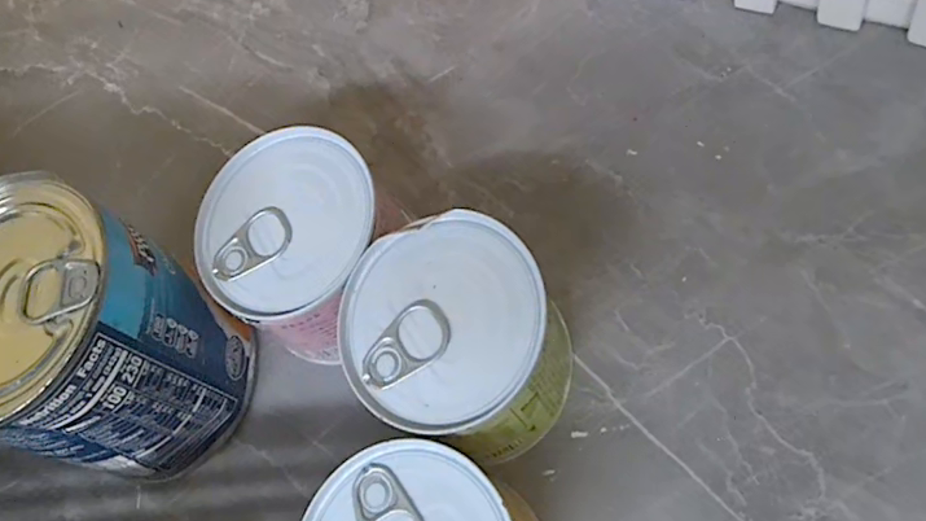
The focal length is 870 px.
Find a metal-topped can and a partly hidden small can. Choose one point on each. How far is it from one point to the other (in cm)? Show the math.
Metal-topped can: pixel (61, 342), depth ≈ 28.6 cm
Partly hidden small can: pixel (459, 353), depth ≈ 30.1 cm
Offset in the image plane ≈ 13.1 cm
Depth offset = 30.1 - 28.6 = 1.5 cm
Distance = √(offset in the image plane² + depth offset²) = √(13.1² + 1.5²) = 13.2 cm
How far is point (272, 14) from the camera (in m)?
0.471
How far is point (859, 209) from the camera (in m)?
0.349
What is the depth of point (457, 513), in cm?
27.9
